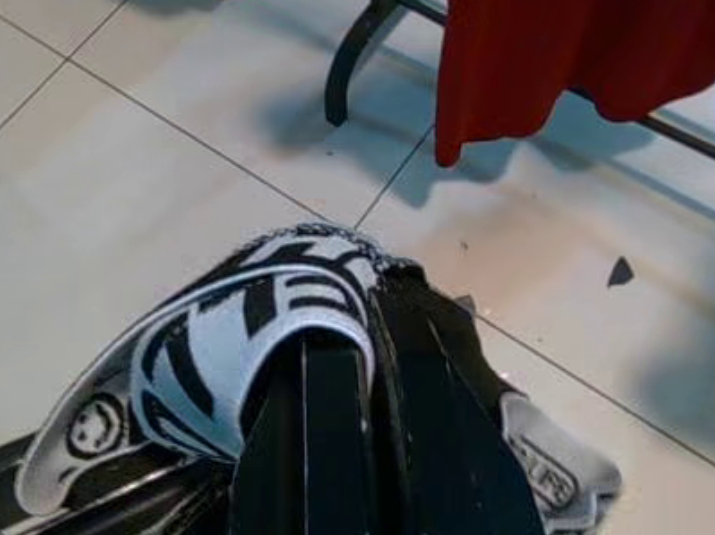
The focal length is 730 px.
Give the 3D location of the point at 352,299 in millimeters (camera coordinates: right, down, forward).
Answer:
(-1, 4, 94)

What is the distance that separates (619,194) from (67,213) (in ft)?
2.388

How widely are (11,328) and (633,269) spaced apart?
778mm

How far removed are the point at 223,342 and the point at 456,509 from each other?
0.034 meters

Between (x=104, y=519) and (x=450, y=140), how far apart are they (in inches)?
25.63

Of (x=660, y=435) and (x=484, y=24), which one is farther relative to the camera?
(x=660, y=435)

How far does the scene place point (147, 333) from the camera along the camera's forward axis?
10.4 centimetres

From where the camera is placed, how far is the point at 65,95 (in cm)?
103.1

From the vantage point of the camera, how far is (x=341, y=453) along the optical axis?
71 mm

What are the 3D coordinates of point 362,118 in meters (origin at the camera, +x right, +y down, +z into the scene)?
(0.006, -0.208, 0.989)

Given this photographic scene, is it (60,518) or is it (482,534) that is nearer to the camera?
(482,534)

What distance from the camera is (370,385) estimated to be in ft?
0.271

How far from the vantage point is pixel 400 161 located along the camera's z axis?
96.1cm

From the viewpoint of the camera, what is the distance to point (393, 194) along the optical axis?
946mm

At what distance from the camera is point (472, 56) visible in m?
0.675

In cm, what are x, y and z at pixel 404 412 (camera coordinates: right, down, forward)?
(0.5, 1.5, 7.6)

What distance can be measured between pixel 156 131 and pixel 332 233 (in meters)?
0.948

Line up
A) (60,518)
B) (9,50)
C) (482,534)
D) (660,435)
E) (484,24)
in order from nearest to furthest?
(482,534) < (60,518) < (484,24) < (660,435) < (9,50)

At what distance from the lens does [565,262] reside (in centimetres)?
89.8

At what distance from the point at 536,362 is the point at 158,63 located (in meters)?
0.683

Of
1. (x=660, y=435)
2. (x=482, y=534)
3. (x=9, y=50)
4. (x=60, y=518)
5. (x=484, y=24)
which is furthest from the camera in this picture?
(x=9, y=50)

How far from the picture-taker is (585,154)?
0.947m

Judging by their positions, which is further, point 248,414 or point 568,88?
point 568,88
